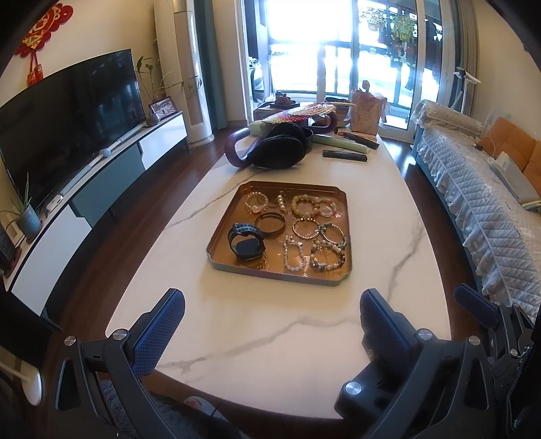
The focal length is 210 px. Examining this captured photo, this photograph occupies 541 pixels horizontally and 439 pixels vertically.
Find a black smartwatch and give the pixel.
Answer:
(245, 239)

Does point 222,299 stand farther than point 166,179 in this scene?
No

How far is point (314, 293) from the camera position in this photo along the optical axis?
30.7 cm

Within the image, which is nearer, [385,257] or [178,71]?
[385,257]

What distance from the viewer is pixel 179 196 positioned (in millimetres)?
1239

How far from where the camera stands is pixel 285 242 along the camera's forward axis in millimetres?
378

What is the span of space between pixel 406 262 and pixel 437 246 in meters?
0.780

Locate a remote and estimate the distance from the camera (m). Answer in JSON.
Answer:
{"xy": [345, 154], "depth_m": 0.609}

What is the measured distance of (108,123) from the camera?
88.4 centimetres

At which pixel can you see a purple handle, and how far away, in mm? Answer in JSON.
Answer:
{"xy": [232, 151], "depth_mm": 524}

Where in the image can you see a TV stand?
(84, 188)

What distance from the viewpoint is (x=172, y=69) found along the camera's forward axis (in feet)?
3.947

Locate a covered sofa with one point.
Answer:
[490,209]

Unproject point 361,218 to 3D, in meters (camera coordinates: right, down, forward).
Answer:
(0.195, -0.023, 0.419)

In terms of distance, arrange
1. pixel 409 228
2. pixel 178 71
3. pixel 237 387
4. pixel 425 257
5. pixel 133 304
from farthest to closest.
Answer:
pixel 178 71 → pixel 409 228 → pixel 425 257 → pixel 133 304 → pixel 237 387

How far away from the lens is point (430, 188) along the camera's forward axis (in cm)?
117.6

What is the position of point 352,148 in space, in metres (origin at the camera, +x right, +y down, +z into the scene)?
(0.281, -0.279, 0.646)

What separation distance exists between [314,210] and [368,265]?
0.527 ft

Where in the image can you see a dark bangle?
(270, 222)

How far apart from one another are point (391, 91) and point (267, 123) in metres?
3.245

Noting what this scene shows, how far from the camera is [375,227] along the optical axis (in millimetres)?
397

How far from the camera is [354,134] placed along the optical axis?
0.779 meters

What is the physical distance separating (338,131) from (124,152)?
1.197 metres
